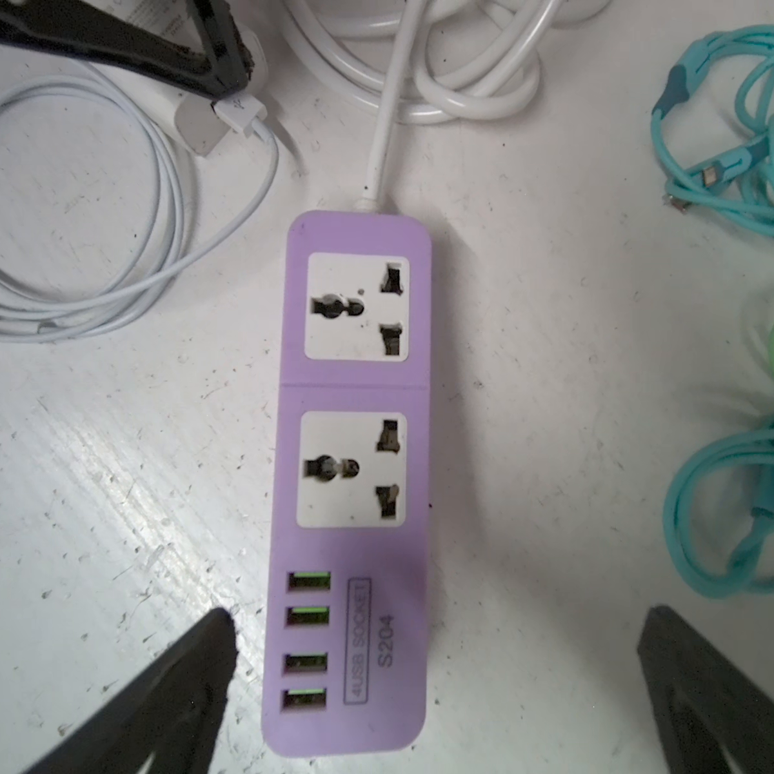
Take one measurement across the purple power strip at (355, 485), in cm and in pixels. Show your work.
Real span: about 4.8 cm
Edge pixels: (274, 482), (428, 488)
Span in pixels = sqrt((428 - 274)^2 + (488 - 482)^2) = 154 px
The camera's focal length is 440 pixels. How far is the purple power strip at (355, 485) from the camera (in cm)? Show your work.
Depth = focal length * real span / span in pixels = 440 * 4.8 / 154 = 13.7 cm
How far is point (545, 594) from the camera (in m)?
0.170
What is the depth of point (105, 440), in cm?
15.9
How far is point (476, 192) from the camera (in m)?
0.186
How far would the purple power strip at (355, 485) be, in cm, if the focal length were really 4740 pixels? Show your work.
Depth = focal length * real span / span in pixels = 4740 * 4.8 / 154 = 147.7 cm
